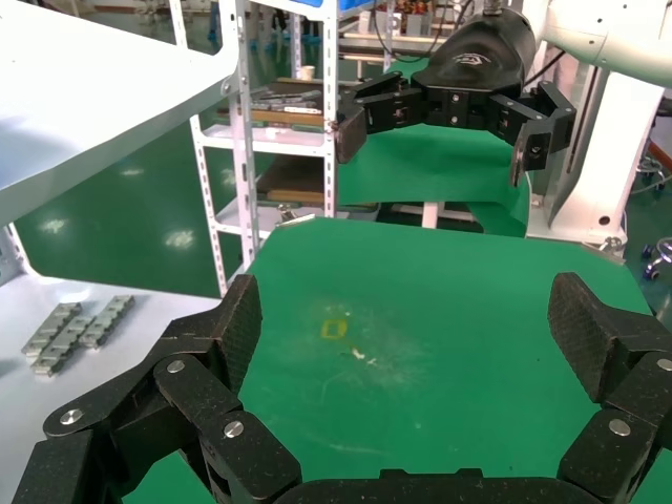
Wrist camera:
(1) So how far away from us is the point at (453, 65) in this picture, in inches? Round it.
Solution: 12 in.
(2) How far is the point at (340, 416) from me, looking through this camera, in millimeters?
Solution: 473 mm.
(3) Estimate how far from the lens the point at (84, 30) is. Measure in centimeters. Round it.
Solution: 51 cm.
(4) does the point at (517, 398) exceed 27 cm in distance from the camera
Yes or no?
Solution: Yes.
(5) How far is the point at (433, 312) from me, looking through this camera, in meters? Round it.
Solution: 0.61 m.
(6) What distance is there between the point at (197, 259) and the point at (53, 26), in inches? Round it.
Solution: 67 in.
